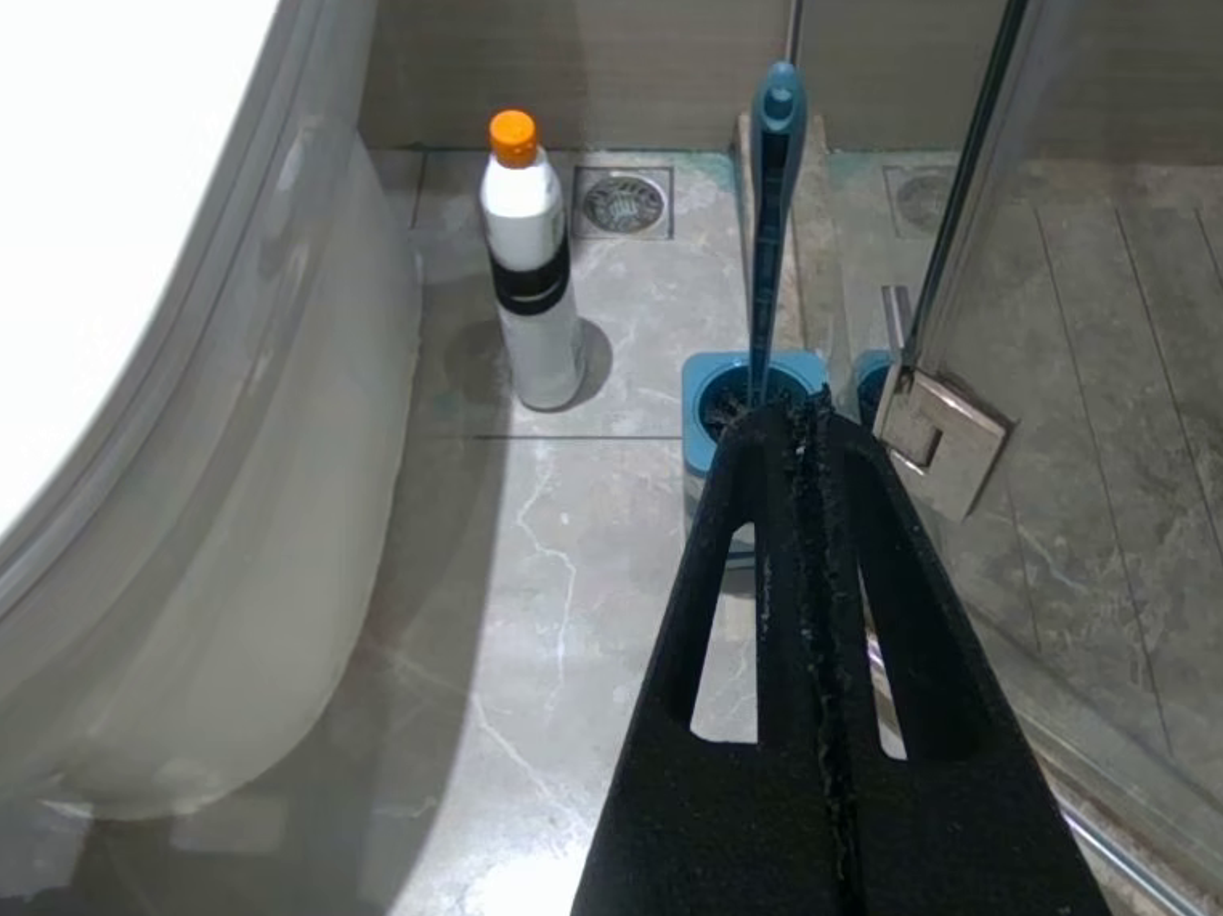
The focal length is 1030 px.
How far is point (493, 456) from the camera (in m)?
0.81
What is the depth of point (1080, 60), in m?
0.33
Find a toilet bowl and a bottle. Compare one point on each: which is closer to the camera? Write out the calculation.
Toilet bowl: at (44, 284), depth ≈ 38.3 cm
Bottle: at (522, 188), depth ≈ 66.5 cm
Depths: 38.3 < 66.5
Answer: toilet bowl
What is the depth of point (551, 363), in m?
0.78
